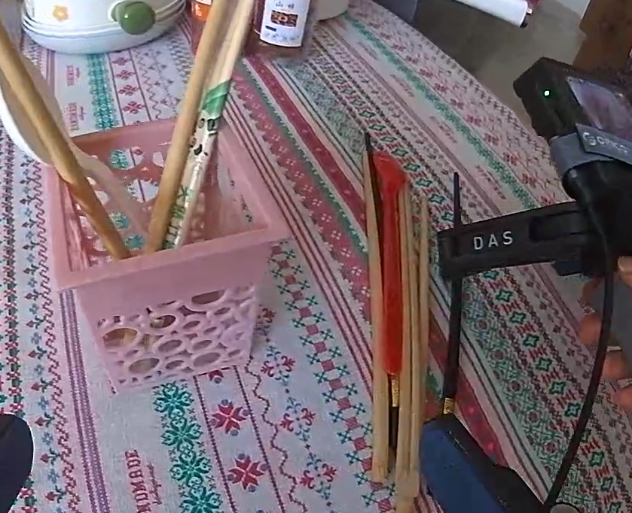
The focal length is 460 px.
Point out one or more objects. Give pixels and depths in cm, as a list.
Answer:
- long wooden spoon [28, 92]: 12.4 cm
- black chopstick [454, 275]: 25.9 cm
- pink openwork basket [168, 268]: 14.0 cm
- red plastic spoon [392, 260]: 28.1 cm

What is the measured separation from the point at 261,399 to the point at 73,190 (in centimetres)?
13.1

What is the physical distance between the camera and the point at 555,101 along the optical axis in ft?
0.68

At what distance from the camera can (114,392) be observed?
20.1 centimetres

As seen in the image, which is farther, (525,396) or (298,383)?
(525,396)

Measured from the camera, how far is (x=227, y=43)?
17.2cm

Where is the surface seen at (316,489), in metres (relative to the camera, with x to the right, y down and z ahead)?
(0.004, 0.107, 0.195)

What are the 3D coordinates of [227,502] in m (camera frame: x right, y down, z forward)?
(-0.036, 0.109, 0.182)

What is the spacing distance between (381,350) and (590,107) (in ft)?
0.58

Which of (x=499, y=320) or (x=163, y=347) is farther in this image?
(x=499, y=320)

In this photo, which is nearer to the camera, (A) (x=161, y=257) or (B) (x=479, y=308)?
(A) (x=161, y=257)

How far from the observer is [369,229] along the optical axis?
299 millimetres

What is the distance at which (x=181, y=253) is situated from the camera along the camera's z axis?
0.14 metres

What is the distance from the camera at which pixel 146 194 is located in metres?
0.20

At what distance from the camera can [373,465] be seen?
0.20m

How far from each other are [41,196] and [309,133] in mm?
208

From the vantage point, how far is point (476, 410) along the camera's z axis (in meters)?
0.24

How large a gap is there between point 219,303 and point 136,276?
0.04m
